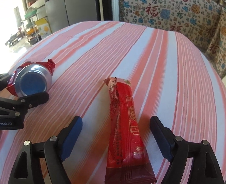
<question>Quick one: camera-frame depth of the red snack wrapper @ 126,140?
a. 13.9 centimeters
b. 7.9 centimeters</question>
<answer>b. 7.9 centimeters</answer>
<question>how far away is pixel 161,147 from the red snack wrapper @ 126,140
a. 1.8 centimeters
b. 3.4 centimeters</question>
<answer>b. 3.4 centimeters</answer>
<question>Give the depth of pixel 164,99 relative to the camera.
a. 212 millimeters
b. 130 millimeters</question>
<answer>b. 130 millimeters</answer>
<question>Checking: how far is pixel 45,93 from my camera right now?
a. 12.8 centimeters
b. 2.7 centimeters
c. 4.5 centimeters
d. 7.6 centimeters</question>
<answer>a. 12.8 centimeters</answer>
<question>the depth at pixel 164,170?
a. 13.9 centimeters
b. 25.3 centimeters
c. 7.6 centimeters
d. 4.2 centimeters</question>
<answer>c. 7.6 centimeters</answer>
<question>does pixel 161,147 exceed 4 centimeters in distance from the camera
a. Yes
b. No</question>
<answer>a. Yes</answer>
